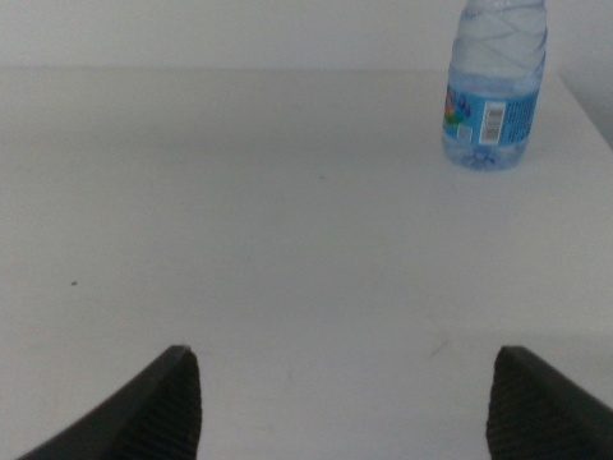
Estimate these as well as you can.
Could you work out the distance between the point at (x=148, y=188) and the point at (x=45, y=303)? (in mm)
126 millimeters
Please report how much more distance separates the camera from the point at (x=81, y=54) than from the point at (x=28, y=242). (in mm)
248 millimeters
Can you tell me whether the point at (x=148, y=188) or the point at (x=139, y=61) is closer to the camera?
The point at (x=148, y=188)
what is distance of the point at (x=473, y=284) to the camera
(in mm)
339 millimeters
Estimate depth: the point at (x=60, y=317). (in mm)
328 millimeters
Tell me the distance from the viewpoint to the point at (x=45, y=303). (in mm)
338 millimeters
